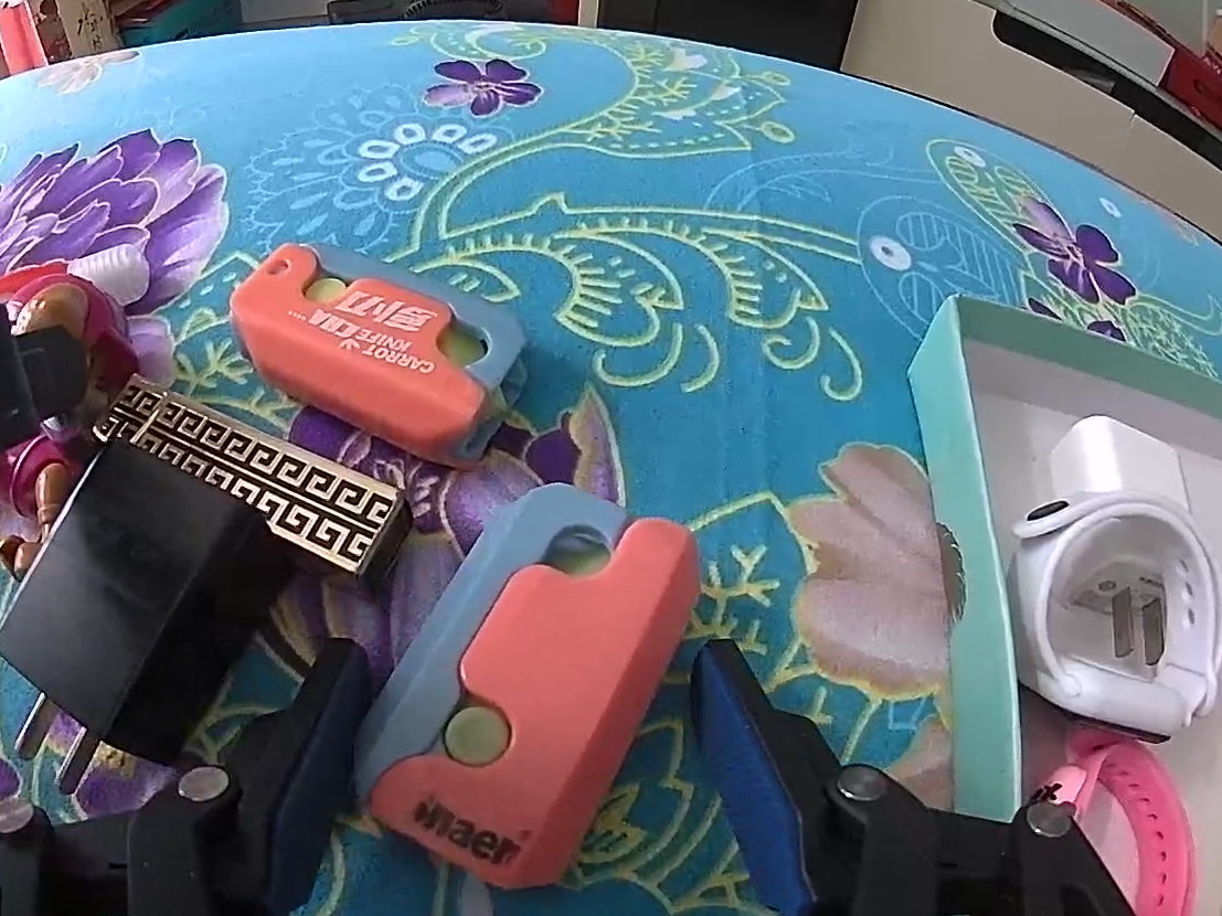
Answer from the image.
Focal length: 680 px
Query: Which side edge of the image, left or right, would the black-and-gold patterned bar reach if pushed sideways along the longest route out?
Result: right
Query: Would the black plug sit on the left once the photo is rotated through 180 degrees?
Result: no
